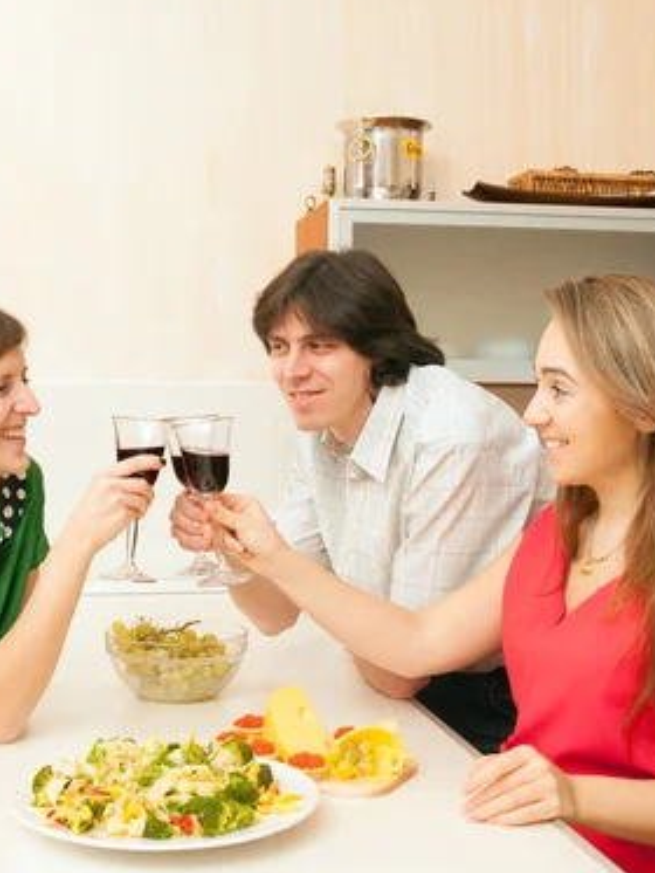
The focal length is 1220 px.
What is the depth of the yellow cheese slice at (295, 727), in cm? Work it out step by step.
Endpoints: (289, 686), (289, 758)
Actual size: about 8.3 cm
Size in pixels = 758 - 686 = 72 px
Depth = focal length * actual size / size in pixels = 1220 * 8.3 / 72 = 140.6 cm
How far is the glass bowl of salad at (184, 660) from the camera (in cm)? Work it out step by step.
Endpoints: (105, 645), (246, 651)
Actual size: about 18.7 cm
Size in pixels = sqrt((246 - 105)^2 + (651 - 645)^2) = 141 px
Depth = focal length * actual size / size in pixels = 1220 * 18.7 / 141 = 161.8 cm
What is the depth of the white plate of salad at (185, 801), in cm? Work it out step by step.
Endpoints: (17, 803), (318, 801)
Actual size: about 28.2 cm
Size in pixels = sqrt((318 - 17)^2 + (803 - 801)^2) = 301 px
Depth = focal length * actual size / size in pixels = 1220 * 28.2 / 301 = 114.3 cm
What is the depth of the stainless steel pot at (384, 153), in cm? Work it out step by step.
Endpoints: (338, 127), (430, 127)
Actual size: about 21.8 cm
Size in pixels = 430 - 338 = 92 px
Depth = focal length * actual size / size in pixels = 1220 * 21.8 / 92 = 289.1 cm
